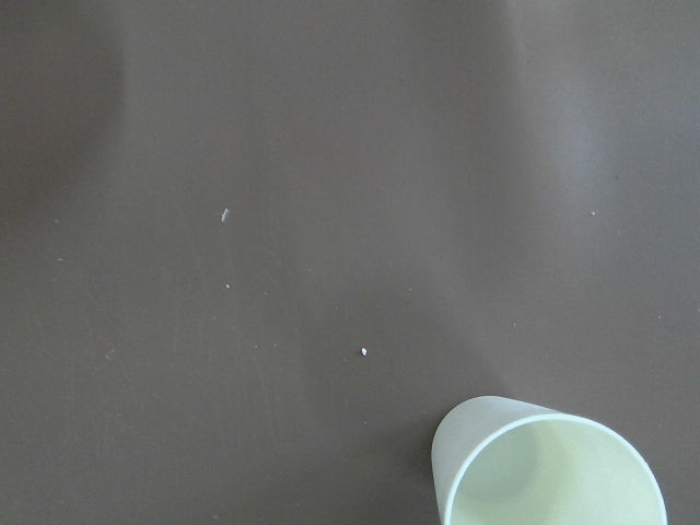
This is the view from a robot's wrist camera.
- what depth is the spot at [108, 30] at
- 269 mm
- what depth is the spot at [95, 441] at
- 253 mm
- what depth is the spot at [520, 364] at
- 259 mm
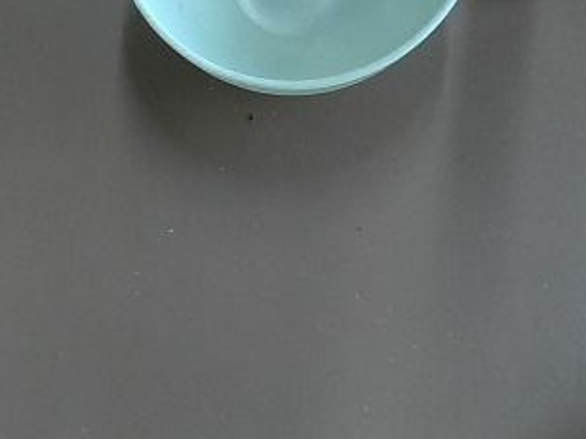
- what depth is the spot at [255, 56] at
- 359 mm
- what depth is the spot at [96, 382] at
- 359 mm
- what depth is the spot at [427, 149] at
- 372 mm
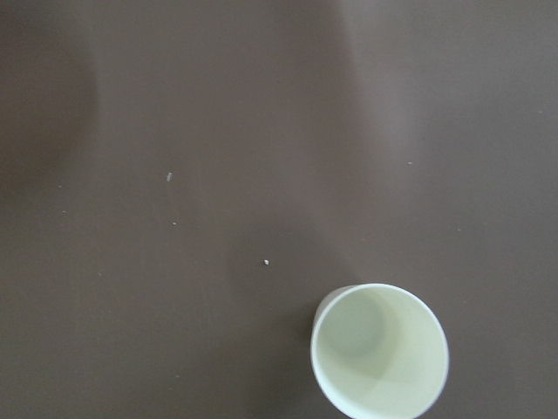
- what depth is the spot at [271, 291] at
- 312 mm
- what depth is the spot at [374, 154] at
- 323 mm
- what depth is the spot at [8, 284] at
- 311 mm
